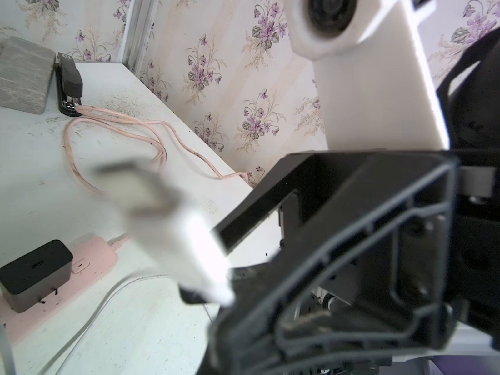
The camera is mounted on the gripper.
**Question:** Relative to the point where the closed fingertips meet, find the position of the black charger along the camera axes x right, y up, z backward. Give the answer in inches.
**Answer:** (-7.2, -1.0, -3.6)

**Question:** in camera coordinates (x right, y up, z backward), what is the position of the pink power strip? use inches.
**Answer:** (-7.1, -3.2, -10.6)

